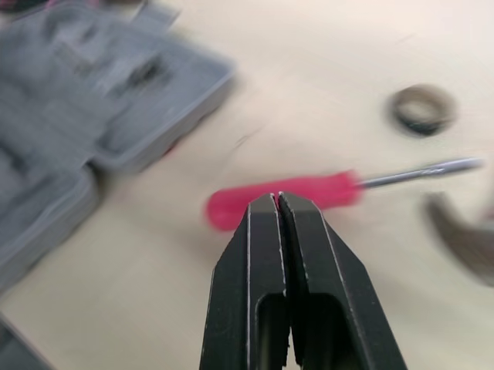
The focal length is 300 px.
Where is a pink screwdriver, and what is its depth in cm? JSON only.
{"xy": [340, 189], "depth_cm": 17.3}
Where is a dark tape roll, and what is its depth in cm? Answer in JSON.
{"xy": [422, 108], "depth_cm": 22.7}
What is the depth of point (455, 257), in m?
0.157
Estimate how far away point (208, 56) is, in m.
0.242
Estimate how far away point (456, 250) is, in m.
0.158
